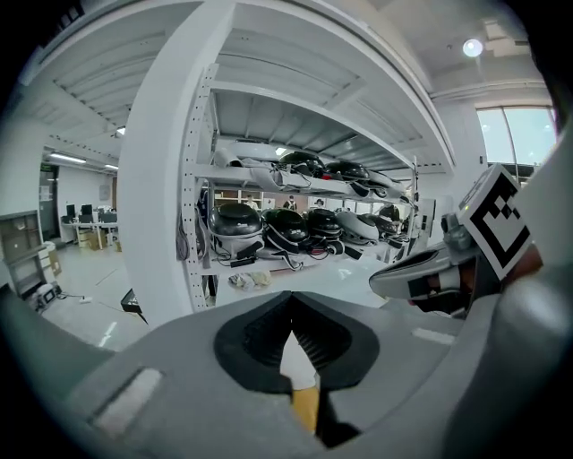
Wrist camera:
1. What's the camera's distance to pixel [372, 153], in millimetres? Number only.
1003
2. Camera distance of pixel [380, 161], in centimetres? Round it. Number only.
115
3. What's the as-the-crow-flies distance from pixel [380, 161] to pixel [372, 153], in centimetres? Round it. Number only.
23
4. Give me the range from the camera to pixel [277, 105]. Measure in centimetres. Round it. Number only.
56
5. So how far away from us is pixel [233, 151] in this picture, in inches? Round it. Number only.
21
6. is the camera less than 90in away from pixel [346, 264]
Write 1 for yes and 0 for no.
1
